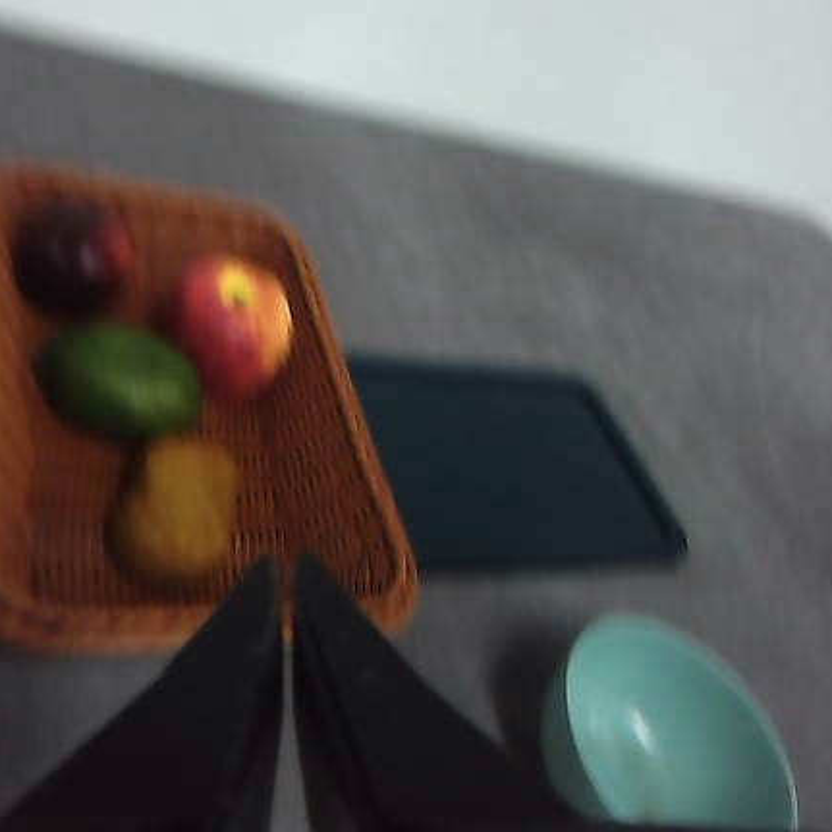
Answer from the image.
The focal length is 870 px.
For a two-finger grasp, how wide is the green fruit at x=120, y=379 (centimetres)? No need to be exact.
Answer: 8 cm
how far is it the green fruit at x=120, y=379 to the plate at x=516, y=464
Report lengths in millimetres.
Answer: 283 mm
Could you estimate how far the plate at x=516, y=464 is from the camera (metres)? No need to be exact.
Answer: 0.57 m
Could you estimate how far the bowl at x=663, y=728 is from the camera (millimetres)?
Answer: 451 mm
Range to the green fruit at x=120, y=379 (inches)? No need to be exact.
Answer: 16 in
